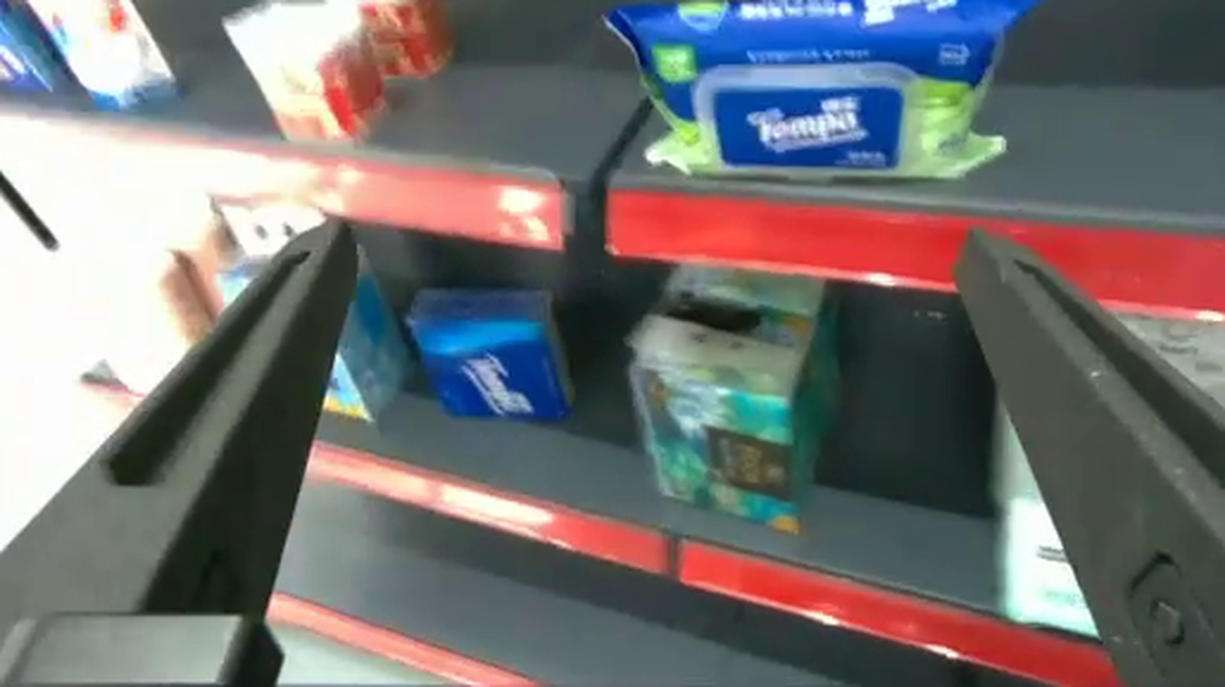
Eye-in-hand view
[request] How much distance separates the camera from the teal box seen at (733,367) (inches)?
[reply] 23.0 in
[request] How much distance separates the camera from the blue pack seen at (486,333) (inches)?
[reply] 28.7 in
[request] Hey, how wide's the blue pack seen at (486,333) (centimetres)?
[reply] 14.0 cm
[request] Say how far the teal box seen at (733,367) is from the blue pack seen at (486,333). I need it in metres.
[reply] 0.252 m
